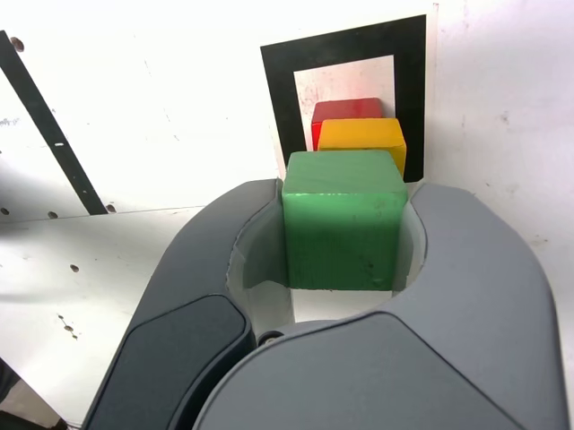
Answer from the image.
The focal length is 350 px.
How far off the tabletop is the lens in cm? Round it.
roughly 23 centimetres
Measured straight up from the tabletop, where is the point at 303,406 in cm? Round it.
roughly 21 centimetres
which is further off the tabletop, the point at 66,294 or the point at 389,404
the point at 389,404
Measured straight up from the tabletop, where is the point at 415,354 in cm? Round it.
roughly 20 centimetres
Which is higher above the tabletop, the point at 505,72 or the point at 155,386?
the point at 155,386
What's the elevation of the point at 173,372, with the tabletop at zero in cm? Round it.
roughly 20 centimetres
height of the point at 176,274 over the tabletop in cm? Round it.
roughly 18 centimetres
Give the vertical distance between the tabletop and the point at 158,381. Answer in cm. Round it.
roughly 20 centimetres
